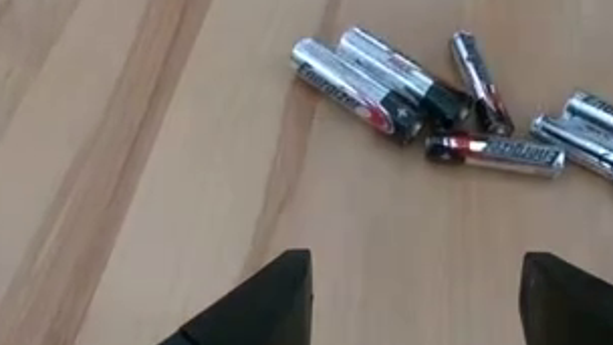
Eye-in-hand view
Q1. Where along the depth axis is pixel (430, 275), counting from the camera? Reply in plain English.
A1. I'd say 18.4cm.

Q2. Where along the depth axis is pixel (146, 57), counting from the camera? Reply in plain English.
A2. 22.8cm from the camera.

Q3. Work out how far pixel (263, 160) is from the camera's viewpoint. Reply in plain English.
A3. 20.5cm, roughly.

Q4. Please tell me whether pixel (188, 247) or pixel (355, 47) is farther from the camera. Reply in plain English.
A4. Looks like pixel (355, 47).

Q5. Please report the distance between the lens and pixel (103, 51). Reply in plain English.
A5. Pixel (103, 51) sits about 23.0cm away.

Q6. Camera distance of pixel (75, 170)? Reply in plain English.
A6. Looks like 20.2cm.

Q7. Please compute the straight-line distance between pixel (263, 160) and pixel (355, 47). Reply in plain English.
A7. Somewhere around 5.1cm.

